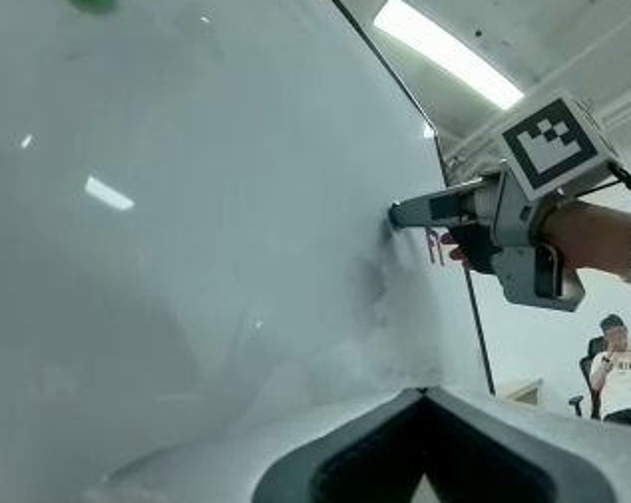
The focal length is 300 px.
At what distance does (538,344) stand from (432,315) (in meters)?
3.101

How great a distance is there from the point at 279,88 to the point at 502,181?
184mm

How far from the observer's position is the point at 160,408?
3.90 inches

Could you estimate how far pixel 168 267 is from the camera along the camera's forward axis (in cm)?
12.1

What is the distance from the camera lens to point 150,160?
129 millimetres

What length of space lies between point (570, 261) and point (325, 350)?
18.9 centimetres

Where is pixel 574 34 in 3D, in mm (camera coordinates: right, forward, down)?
(1898, 1415, -1755)

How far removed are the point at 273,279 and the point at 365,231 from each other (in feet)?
0.372

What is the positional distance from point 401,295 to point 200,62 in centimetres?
23.4

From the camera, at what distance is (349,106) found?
307mm

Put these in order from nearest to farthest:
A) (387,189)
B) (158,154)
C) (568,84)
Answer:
1. (158,154)
2. (387,189)
3. (568,84)

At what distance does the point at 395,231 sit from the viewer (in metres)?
0.299

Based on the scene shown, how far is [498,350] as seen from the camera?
9.207ft

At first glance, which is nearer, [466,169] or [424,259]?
[424,259]

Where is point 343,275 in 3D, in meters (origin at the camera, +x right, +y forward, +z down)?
(0.019, 0.208, 0.017)

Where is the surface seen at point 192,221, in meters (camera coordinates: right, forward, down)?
(-0.055, 0.136, -0.013)

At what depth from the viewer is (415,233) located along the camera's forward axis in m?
0.340

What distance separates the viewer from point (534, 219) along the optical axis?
0.551ft

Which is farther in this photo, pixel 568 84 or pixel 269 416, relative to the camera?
pixel 568 84

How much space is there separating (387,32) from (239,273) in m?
1.745

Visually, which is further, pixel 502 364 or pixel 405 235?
pixel 502 364

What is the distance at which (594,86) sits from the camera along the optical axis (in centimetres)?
165.4

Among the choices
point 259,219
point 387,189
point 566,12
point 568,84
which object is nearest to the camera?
point 259,219
